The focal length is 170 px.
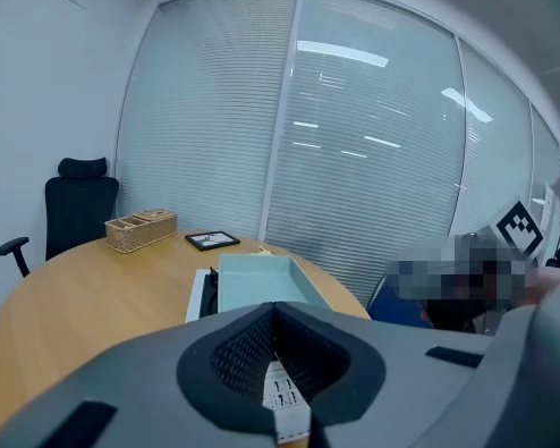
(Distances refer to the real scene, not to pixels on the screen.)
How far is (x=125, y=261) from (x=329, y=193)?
0.857 meters

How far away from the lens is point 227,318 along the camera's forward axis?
8.4cm

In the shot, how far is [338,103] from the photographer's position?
0.695 metres

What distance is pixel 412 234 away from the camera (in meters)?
0.801

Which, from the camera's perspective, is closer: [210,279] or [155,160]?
[210,279]

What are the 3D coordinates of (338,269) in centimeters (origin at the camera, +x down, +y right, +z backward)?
(23.9, 30.9, -86.8)

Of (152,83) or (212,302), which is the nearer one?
(212,302)

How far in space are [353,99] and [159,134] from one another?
1.047 metres

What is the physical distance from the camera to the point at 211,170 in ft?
2.624

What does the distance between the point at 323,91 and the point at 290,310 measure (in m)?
0.930

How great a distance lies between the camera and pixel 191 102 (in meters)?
0.726

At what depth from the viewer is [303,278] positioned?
32.1cm

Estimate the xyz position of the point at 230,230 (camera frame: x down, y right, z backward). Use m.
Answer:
(0.036, -0.254, -0.858)

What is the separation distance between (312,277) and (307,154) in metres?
0.544

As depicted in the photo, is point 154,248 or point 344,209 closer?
point 154,248

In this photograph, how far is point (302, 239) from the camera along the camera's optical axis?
0.848 meters

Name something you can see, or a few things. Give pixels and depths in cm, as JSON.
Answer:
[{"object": "pan", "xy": [257, 278], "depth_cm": 33.7}]

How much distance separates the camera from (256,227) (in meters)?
0.847
